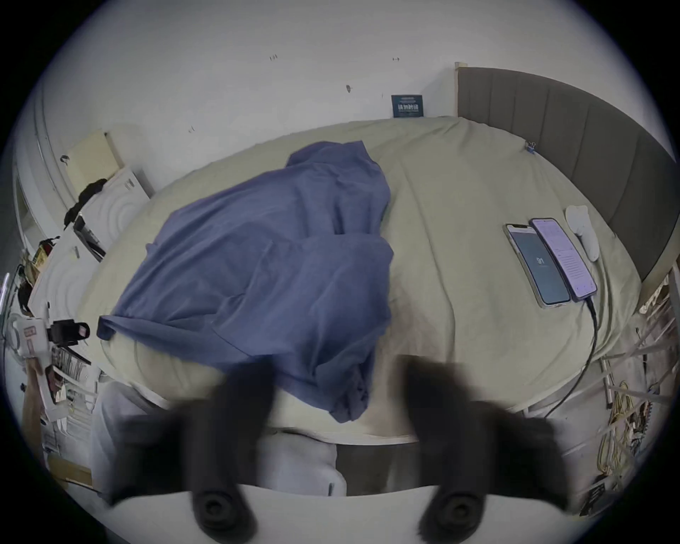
As far as I can tell, the surface at (x=464, y=227) is 25.3 cm from the camera.
Looking through the camera, the surface at (x=391, y=364) is about 16.8 cm away.
The surface at (x=263, y=178) is farther from the camera than the surface at (x=400, y=357) by 23.3 cm.
The surface at (x=326, y=221) is at a depth of 28.5 cm.
